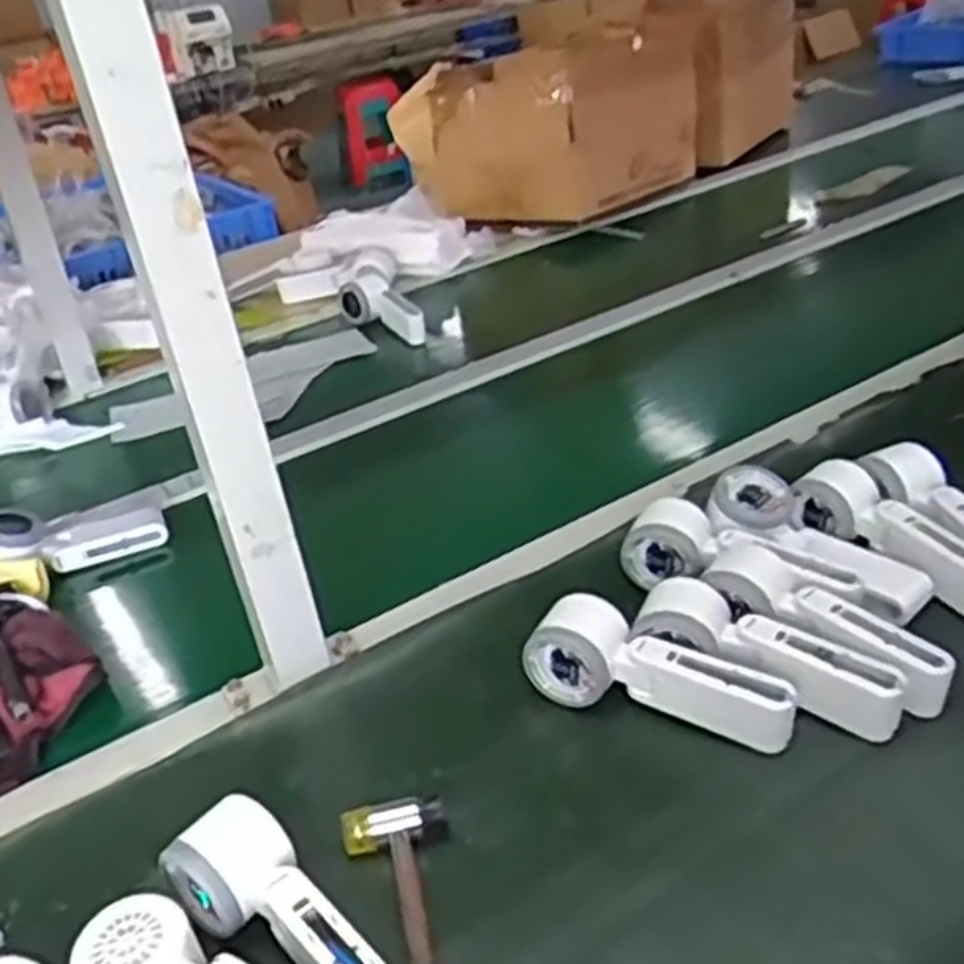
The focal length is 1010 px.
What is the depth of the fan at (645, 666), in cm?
64.0
